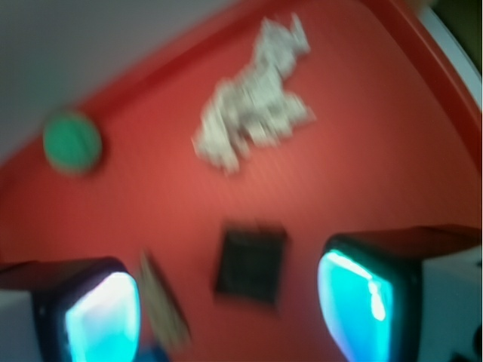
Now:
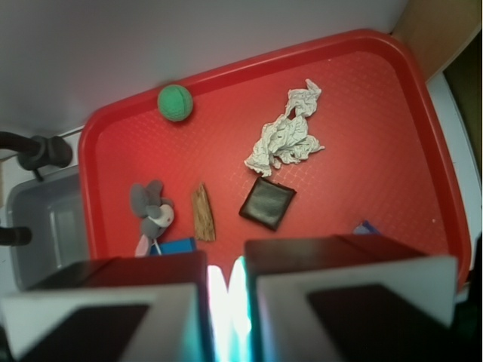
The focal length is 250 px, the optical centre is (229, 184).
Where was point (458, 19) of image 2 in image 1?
out of view
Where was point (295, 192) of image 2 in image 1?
[285, 234]
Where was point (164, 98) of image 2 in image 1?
[53, 143]
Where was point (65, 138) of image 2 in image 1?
out of view
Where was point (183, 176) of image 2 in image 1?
[117, 250]
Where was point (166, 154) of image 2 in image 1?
[84, 223]
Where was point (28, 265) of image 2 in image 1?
out of view
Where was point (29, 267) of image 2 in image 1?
out of view
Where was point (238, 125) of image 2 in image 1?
[176, 152]
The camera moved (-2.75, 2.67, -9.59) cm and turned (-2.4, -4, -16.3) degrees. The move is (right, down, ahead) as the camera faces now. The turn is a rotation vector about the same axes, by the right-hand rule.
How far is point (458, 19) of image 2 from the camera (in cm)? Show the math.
In image 1: out of view, so can't triangulate
Depth ≈ 16.9 cm
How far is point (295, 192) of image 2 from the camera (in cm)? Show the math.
In image 1: (285, 234)
Lens distortion: small
With the camera's turn undone = (285, 234) rotated by (2.4, 4, 16.3) degrees = (288, 240)
Disparity in y = 240 − 192 = 48 px
Pixels from centre = 240 − 184 = 56 px
Depth = (focal length × move down − pixels from centre × move ahead) / disparity = (250 × 2.67 − 56 × (-9.59)) / 48 = (667.5 − (-537.04)) / 48 = 1204.54 / 48 = 25.1 cm
